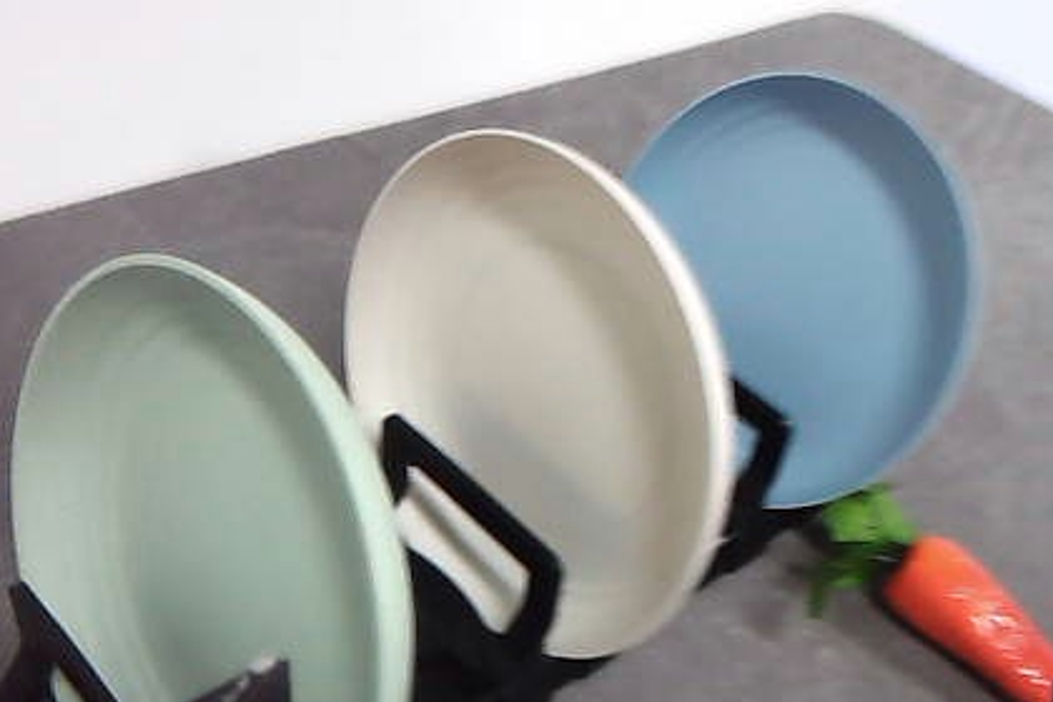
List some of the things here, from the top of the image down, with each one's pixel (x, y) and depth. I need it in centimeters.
- blue plate: [831, 246], 53.6 cm
- cream plate: [507, 297], 45.6 cm

